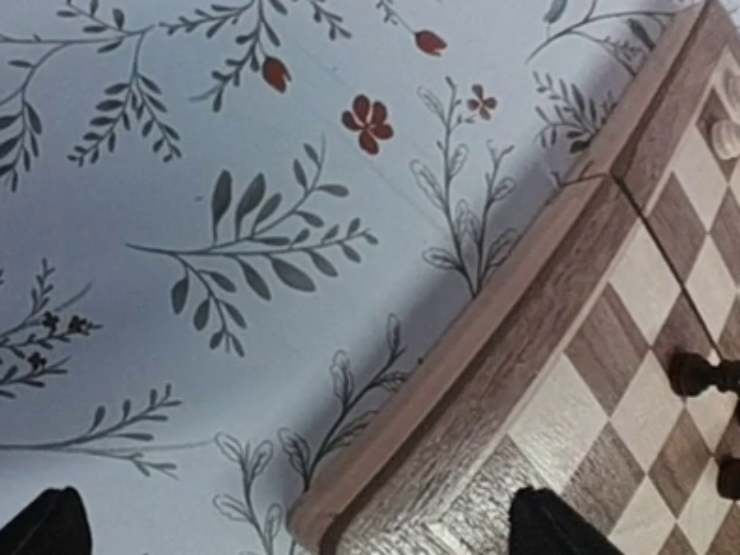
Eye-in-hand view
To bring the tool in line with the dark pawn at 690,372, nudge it right.
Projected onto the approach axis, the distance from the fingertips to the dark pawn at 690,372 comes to 3 inches.
